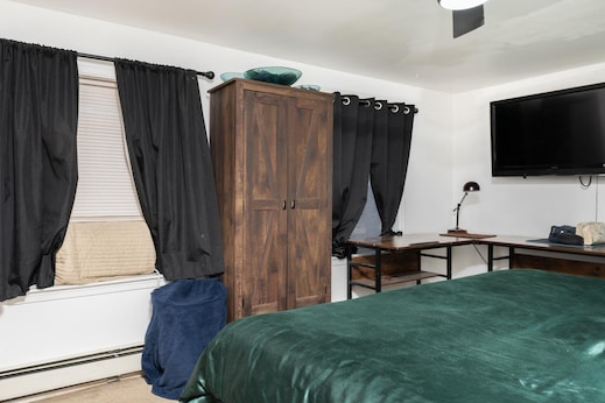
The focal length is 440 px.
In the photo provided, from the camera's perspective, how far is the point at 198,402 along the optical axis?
5.36ft

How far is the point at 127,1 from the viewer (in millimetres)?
2648

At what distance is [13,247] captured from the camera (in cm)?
255

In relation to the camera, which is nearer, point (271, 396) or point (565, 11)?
point (271, 396)

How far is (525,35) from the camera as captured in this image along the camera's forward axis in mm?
3327

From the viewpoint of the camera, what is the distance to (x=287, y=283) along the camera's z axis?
3.32 metres

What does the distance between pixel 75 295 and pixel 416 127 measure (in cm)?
372

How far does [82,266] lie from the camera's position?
280cm

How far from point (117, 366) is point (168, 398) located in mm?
525

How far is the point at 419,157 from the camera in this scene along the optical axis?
16.1 ft

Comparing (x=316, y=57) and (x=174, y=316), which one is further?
(x=316, y=57)

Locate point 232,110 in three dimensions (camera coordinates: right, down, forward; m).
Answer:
(-0.49, -0.64, 3.08)

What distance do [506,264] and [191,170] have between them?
11.1ft

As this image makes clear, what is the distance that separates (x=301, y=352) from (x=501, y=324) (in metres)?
0.79

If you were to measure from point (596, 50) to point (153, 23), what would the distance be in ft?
11.4

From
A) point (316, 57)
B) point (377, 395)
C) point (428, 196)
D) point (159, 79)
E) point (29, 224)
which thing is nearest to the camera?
point (377, 395)

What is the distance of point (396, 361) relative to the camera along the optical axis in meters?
1.25

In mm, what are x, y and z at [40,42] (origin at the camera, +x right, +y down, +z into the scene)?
(-1666, -1011, 2712)

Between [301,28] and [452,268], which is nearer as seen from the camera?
[301,28]

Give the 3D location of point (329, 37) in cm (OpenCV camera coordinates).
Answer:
(20, -122, 331)

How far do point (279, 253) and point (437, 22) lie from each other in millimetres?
1946

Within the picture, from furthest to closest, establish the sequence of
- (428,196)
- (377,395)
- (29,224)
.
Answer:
(428,196) > (29,224) > (377,395)

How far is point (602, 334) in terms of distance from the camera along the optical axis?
1537 mm
